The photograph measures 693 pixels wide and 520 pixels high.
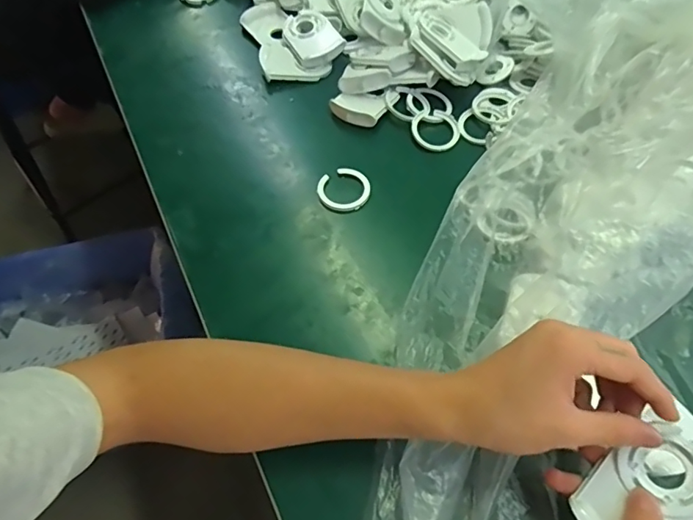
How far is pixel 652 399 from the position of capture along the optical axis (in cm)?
29.4

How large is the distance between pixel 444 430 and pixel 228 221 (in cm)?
27.5

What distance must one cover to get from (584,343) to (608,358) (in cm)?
1.5

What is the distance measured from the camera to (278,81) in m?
0.595

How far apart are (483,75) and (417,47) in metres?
0.092

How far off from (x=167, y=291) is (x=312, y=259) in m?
0.802

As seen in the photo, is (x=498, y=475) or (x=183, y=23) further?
(x=183, y=23)

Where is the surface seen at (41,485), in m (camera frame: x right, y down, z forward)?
(-0.167, 0.123, 0.274)

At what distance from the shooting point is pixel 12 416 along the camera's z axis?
0.880ft

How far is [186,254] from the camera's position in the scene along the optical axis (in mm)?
457

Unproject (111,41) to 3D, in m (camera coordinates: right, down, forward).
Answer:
(-0.305, -0.284, 0.650)

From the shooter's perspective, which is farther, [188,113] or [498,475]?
[188,113]

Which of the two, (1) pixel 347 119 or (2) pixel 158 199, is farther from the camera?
(1) pixel 347 119

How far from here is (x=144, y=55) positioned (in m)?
0.640

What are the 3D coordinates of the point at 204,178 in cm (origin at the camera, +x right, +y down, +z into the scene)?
(-14.3, -8.3, 50.5)

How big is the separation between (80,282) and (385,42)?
100.3 cm

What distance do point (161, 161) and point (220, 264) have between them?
149mm

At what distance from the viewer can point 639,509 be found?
282mm

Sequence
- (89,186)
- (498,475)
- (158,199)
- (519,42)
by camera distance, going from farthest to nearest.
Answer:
(89,186), (519,42), (158,199), (498,475)

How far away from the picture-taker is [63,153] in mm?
1492

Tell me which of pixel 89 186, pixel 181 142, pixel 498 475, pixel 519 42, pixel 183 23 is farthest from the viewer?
pixel 89 186

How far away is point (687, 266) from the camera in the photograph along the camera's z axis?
0.353 meters

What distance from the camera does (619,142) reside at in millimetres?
417
